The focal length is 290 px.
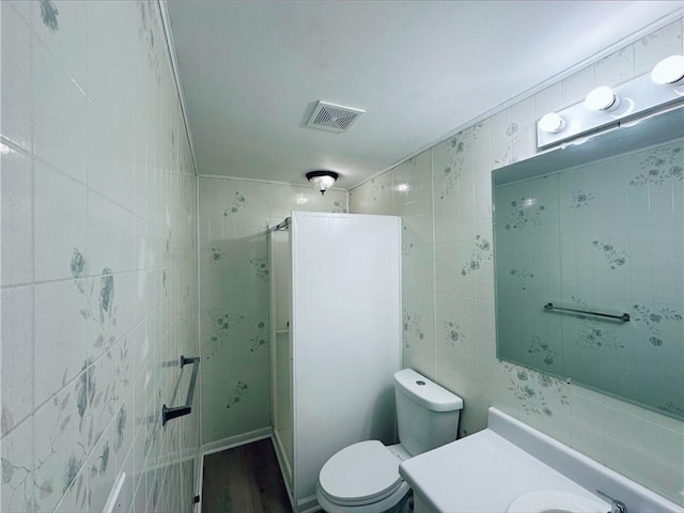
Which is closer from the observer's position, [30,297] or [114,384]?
[30,297]

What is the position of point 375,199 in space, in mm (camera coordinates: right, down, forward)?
(270, -458, 2299)

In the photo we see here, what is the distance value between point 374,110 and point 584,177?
878mm

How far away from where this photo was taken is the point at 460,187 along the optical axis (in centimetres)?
151

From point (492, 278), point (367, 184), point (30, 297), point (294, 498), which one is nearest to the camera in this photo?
point (30, 297)

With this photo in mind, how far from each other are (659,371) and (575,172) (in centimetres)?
70

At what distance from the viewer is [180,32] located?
865 mm

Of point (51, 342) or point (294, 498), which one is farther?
point (294, 498)

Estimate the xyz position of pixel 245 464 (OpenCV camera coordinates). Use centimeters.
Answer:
(-71, 153, 212)

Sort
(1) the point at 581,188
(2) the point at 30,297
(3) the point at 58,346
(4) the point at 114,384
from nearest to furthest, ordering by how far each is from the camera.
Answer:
1. (2) the point at 30,297
2. (3) the point at 58,346
3. (4) the point at 114,384
4. (1) the point at 581,188

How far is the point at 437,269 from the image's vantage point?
1658 millimetres

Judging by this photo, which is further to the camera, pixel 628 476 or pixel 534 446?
pixel 534 446

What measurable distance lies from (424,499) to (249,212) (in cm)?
212

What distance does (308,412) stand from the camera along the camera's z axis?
5.54 feet

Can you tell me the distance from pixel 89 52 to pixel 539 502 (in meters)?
1.54

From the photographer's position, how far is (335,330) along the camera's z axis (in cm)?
176

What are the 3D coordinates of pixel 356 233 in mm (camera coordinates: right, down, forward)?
(92, -147, 1834)

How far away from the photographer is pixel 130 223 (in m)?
0.54

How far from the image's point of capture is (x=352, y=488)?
52.8 inches

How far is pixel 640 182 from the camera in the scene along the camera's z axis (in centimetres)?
91

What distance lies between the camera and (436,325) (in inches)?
65.3

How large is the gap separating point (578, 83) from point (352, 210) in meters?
1.84

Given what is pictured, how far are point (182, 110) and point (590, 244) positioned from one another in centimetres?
172
